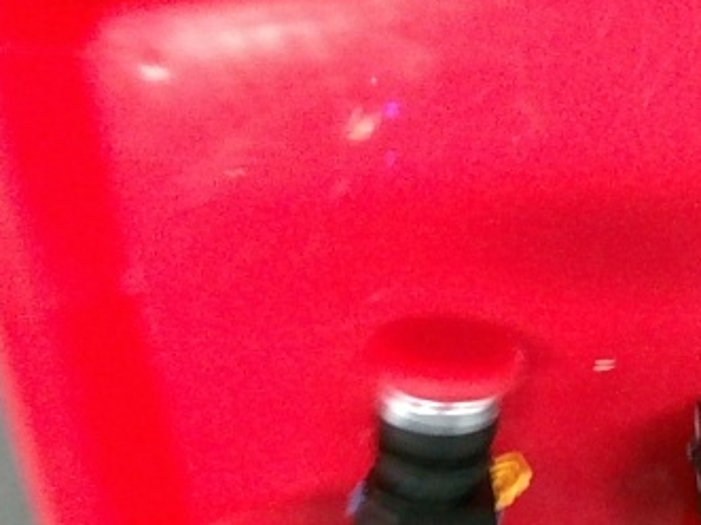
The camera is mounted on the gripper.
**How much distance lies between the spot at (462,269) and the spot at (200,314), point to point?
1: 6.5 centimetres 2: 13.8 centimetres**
1

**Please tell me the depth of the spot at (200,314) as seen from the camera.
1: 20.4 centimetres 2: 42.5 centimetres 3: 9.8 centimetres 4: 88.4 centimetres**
1

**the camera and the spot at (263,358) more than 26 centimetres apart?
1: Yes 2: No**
2

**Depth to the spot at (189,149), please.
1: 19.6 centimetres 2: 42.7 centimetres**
1

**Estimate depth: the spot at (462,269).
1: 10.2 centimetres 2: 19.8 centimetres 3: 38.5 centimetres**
2

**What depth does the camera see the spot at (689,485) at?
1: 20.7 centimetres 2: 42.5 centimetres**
1

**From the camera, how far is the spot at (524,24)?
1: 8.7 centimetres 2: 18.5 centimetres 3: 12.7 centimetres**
2

